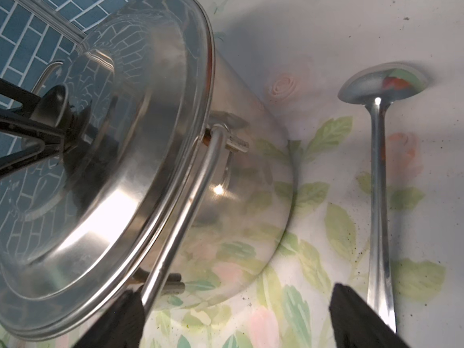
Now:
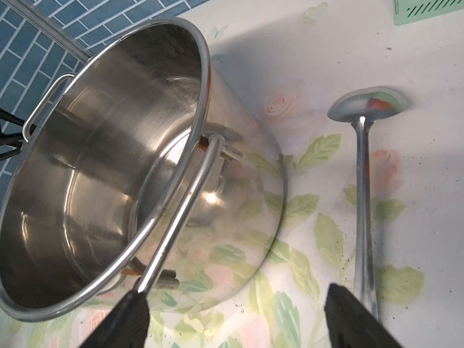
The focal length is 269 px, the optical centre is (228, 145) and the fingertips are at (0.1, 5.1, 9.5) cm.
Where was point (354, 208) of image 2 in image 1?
[368, 198]
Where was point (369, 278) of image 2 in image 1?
[384, 273]
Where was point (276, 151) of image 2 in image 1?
[283, 136]
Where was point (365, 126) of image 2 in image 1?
[381, 109]
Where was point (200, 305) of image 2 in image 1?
[207, 302]
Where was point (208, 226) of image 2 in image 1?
[214, 224]
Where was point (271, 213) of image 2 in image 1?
[282, 204]
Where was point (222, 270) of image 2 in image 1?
[230, 268]
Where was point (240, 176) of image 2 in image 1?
[247, 166]
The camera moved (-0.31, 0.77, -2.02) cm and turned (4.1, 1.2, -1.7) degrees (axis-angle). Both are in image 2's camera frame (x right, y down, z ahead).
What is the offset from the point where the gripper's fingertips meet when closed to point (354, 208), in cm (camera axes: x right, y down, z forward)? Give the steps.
In image 1: (368, 198)
Lens distortion: small
With the camera's turn undone = (368, 198) rotated by (-4.1, -1.2, 1.7) degrees = (361, 222)
Shift in y = 222 - 208 = 14 px
Pixels from centre = 222 - 145 = 77 px
Depth = (focal length * move down - pixels from centre * move ahead) / shift = (269 * 0.77 - 77 * (-2.02)) / 14 = (207.13 - (-155.54)) / 14 = 362.67 / 14 = 25.9 cm
Right of the camera: about 12.1 cm
Down from the camera: about 5.7 cm
Offset = (right, down, depth) - fingertips = (12.1, 5.7, 25.9) - (0.1, 5.1, 9.5) = (12.0, 0.6, 16.4) cm
Would the fingertips close on that exact spot? no
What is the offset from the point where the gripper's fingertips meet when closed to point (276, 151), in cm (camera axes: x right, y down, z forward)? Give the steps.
In image 1: (283, 136)
Lens distortion: small
With the camera's turn undone = (283, 136) rotated by (-4.1, -1.2, 1.7) degrees = (277, 157)
Shift in y = 157 - 151 = 6 px, too small to triangulate
Depth: about 31.4 cm
Right of the camera = (x - centre x) * depth / focal length = (276 - 228) * 31.4 / 269 = 5.6 cm
Down from the camera = (y - centre y) * depth / focal length = (151 - 145) * 31.4 / 269 = 0.7 cm
Offset = (right, down, depth) - fingertips = (5.6, 0.7, 31.4) - (0.1, 5.1, 9.5) = (5.5, -4.4, 21.9) cm
Would the fingertips close on that exact spot? no
